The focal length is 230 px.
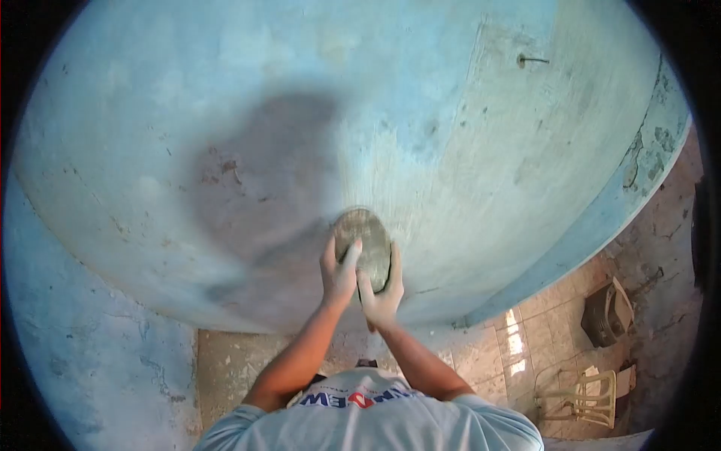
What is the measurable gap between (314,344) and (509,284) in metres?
1.00

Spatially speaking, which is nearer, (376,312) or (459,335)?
(376,312)

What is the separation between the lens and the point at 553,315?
1.33 meters

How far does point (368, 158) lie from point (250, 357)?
5.000 ft

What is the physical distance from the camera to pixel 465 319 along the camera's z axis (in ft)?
4.60

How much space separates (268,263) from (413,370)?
1.525 ft

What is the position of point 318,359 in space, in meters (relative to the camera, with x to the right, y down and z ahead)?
(-0.074, 0.231, 0.377)

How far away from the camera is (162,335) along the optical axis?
0.92 meters

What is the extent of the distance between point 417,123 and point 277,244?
0.41 metres

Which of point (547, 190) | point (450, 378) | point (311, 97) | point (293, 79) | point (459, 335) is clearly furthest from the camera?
point (459, 335)

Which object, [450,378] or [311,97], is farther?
[450,378]

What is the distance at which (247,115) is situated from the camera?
0.26 m

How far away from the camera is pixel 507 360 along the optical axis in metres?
1.23

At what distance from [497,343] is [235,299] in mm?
1661

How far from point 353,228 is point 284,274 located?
0.35m

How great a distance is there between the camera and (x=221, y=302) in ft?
2.73

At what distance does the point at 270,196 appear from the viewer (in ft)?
1.28

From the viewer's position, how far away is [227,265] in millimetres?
592

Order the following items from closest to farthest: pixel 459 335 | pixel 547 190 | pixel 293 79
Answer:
1. pixel 293 79
2. pixel 547 190
3. pixel 459 335

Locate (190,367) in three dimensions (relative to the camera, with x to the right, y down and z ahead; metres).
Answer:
(-1.178, 0.934, 1.088)

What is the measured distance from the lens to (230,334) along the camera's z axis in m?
1.36

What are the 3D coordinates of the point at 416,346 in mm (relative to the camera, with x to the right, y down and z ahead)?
(115, 222, 413)

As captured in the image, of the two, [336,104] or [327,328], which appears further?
[327,328]
